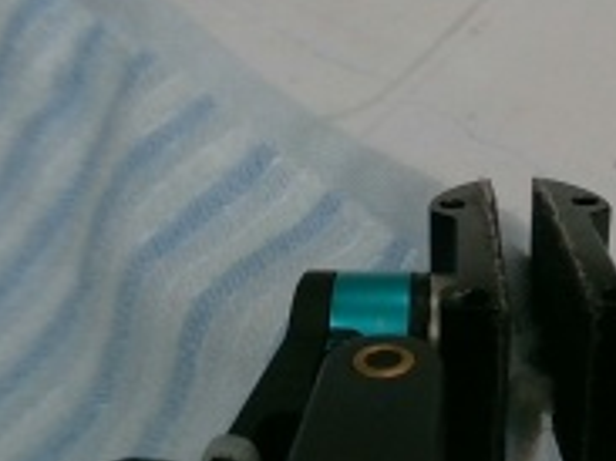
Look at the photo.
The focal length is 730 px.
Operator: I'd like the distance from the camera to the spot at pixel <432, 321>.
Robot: about 80 millimeters
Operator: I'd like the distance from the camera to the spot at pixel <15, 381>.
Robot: about 171 millimeters
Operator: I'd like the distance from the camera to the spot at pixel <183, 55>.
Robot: about 213 millimeters
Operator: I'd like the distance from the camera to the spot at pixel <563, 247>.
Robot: about 85 millimeters
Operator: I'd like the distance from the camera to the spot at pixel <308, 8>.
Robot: about 213 millimeters
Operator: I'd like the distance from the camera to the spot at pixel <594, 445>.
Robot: about 74 millimeters
